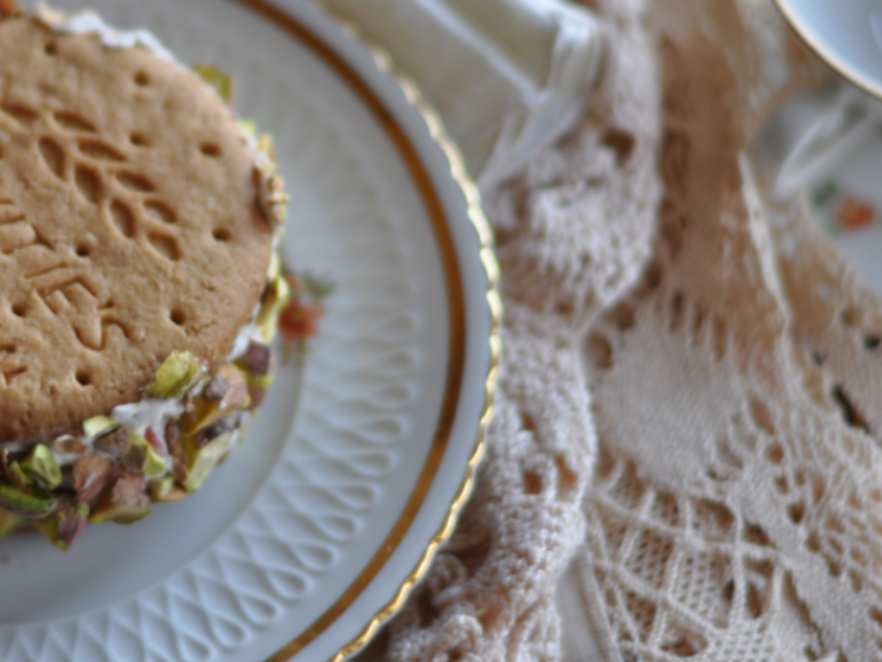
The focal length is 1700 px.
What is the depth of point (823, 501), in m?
0.254
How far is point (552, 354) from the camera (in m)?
0.260
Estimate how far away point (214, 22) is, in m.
0.274
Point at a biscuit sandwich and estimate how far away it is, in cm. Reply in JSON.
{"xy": [21, 268], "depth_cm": 23.5}
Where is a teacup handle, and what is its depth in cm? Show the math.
Position in the image: (810, 137)
Edges: (759, 176), (864, 100)
Size in the image = √((864 − 759)² + (176 − 100)²) = 130 px
Actual size ≈ 2.0 cm
Depth = focal length × actual size / size in the image = 1700 × 2.0 / 130 = 26.2 cm
